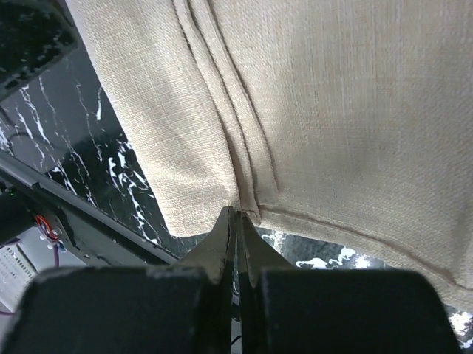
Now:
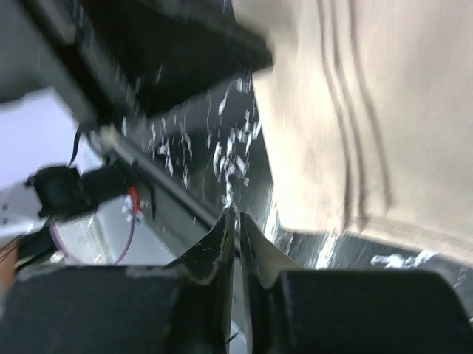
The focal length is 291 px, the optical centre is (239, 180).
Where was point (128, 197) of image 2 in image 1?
[39, 225]
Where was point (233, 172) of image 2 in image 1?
[134, 184]
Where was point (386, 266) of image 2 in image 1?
[312, 268]
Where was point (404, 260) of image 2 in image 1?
[326, 263]
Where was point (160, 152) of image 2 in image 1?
[55, 170]
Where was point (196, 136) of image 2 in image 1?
[85, 151]
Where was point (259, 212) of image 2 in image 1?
hidden
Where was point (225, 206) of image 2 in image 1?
[139, 221]
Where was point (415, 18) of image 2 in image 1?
out of view
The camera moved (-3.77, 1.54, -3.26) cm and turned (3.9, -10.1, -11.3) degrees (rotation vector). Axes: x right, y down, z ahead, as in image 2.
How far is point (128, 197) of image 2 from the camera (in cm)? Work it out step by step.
Same point in image 1: (39, 225)
Lens distortion: small
Corrected for the turn = (39, 225) rotated by (-3.9, 10.1, 11.3) degrees = (99, 208)
Disparity in x = 99 − 128 = -29 px
Pixels from centre = 99 − 239 = -140 px
Depth = (focal length × move right − pixels from centre × move ahead) ÷ disparity = (291 × (-3.77) − (-140) × (-3.26)) ÷ (-29) = (-1097.07 − 456.4) ÷ (-29) = -1553.47 ÷ (-29) = 53.6 cm
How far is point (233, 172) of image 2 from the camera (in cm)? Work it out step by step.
Same point in image 1: (134, 184)
Lens distortion: small
Corrected for the turn = (134, 184) rotated by (-3.9, 10.1, 11.3) degrees = (188, 188)
Disparity in x = 188 − 233 = -45 px
Pixels from centre = 188 − 239 = -51 px
Depth = (focal length × move right − pixels from centre × move ahead) ÷ disparity = (291 × (-3.77) − (-51) × (-3.26)) ÷ (-45) = (-1097.07 − 166.26) ÷ (-45) = -1263.33 ÷ (-45) = 28.1 cm
